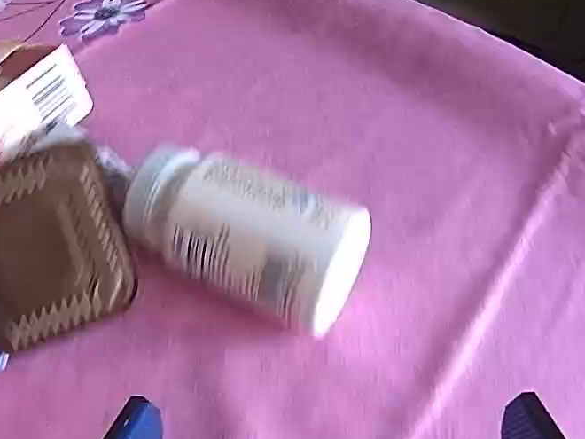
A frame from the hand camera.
The white bottle seen at (249, 237) measures 0.045 metres across.
Along the camera's viewing axis, the white bottle seen at (249, 237) is 0.172 metres out.
